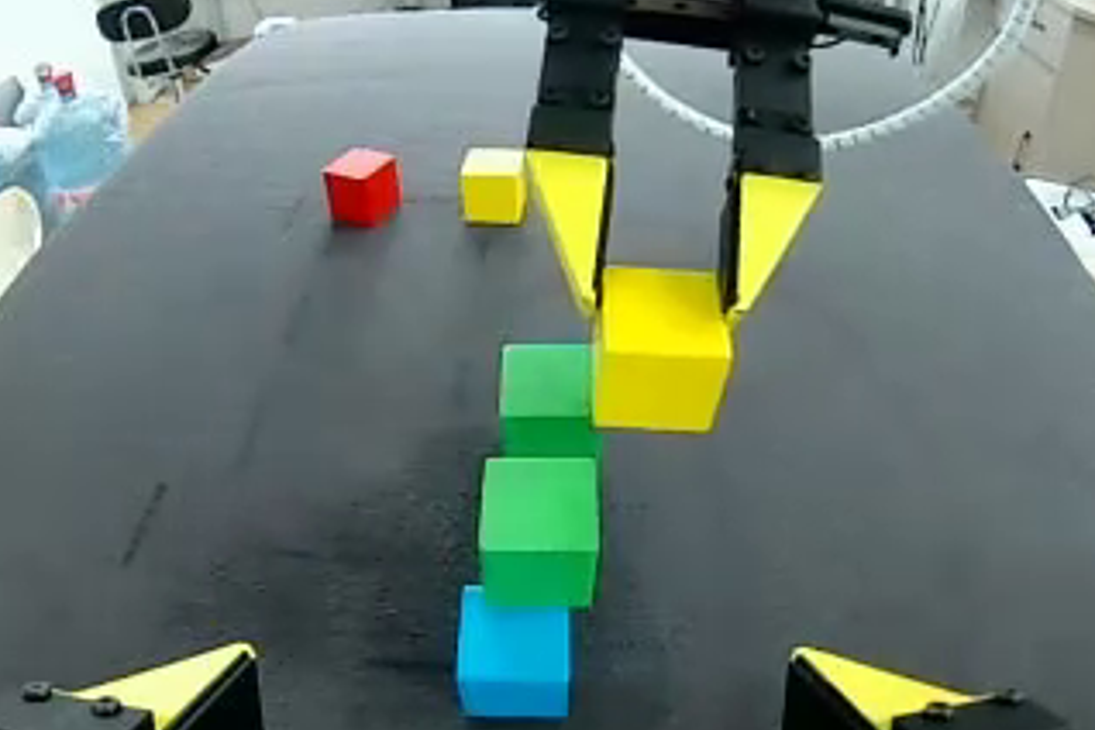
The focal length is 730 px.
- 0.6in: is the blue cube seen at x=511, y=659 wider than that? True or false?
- True
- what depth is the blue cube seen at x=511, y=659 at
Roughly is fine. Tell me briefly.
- From the lens, the blue cube seen at x=511, y=659 is about 19cm away.
